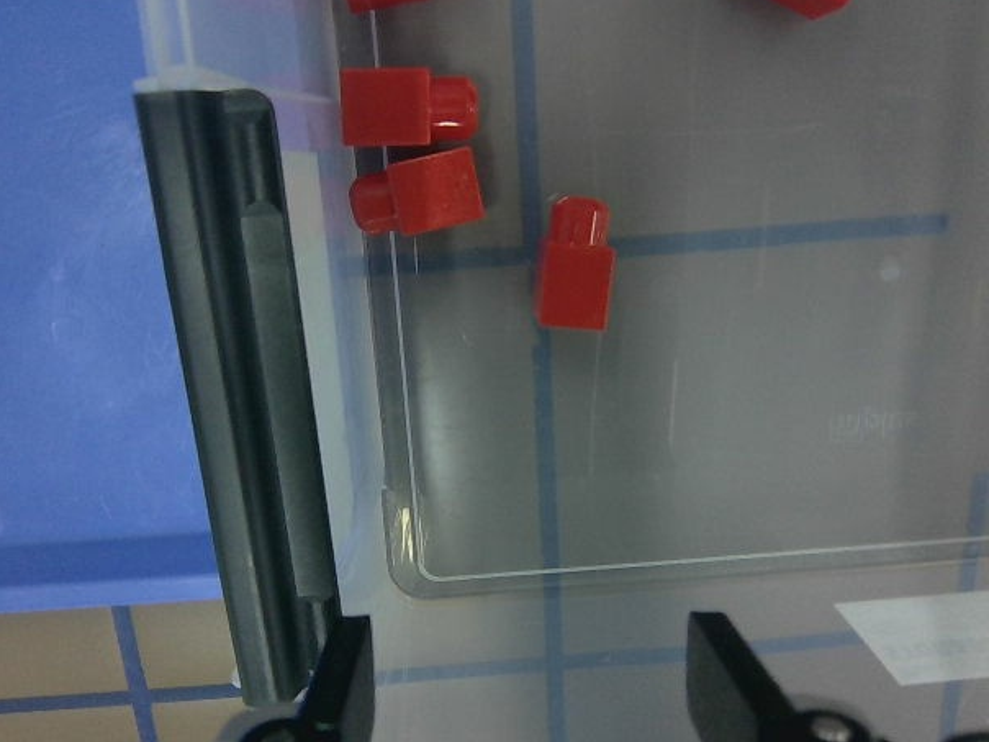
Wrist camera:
the red block seen at [575, 267] offset left or right of the gripper:
0.03 m to the right
the red block seen at [575, 267] offset above or below gripper aim (wrist camera):
0.09 m up
the red block seen at [575, 267] forward distance from tips along the gripper's pointing direction:
0.19 m
